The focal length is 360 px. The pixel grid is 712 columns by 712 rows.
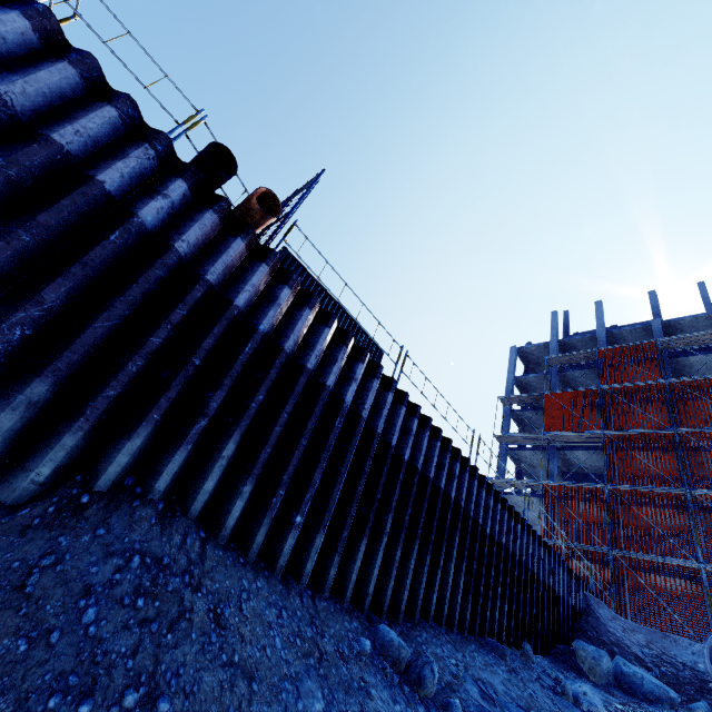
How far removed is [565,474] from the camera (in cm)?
3105

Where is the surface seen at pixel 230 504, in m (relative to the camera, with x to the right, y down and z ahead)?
(-1.58, 1.88, 4.50)

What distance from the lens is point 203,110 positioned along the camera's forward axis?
5727mm

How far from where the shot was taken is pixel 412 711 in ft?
14.7

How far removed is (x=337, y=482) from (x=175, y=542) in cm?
262

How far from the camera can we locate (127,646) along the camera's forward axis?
2.73 meters

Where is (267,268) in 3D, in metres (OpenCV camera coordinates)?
(-1.37, -1.35, 5.52)

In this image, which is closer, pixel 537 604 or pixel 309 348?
pixel 309 348

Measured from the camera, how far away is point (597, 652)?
1025cm

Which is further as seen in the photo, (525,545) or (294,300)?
(525,545)

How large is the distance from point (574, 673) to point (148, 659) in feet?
40.7

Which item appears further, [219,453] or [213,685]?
[219,453]

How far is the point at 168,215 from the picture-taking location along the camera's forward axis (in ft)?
15.2

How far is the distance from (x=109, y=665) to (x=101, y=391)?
92.7 inches

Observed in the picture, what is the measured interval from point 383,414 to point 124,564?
15.2 ft

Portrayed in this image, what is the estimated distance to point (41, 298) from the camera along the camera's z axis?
3.46 metres

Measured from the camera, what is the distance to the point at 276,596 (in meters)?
4.38

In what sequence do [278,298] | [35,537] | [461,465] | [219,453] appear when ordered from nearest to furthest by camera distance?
[35,537], [219,453], [278,298], [461,465]

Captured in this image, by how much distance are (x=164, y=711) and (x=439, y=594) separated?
6308 millimetres

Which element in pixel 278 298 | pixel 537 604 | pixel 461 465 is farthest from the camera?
pixel 537 604

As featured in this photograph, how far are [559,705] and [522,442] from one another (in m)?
25.7

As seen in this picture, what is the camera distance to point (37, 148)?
364cm

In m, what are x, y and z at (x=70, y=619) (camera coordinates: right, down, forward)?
(-2.12, 1.95, 2.64)
